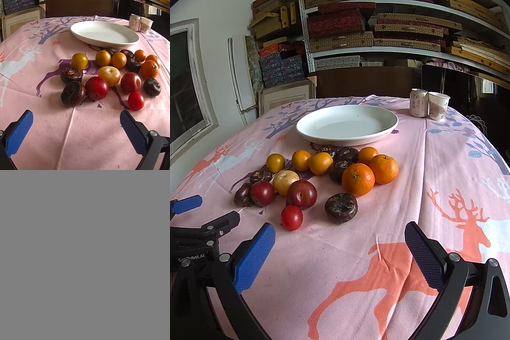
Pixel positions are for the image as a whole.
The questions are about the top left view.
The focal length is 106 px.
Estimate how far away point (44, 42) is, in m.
0.345
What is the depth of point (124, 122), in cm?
9.6
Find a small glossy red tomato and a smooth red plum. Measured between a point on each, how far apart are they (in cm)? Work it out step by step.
Small glossy red tomato: pixel (136, 101), depth ~ 14.8 cm
Smooth red plum: pixel (97, 88), depth ~ 15.9 cm
Offset across the image ~ 6.8 cm
Depth offset = 15.9 - 14.8 = 1.1 cm
Straight-line distance = sqrt(offset across the image**2 + depth offset**2) = sqrt(6.8**2 + 1.1**2) = 6.9 cm
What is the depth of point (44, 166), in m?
0.099
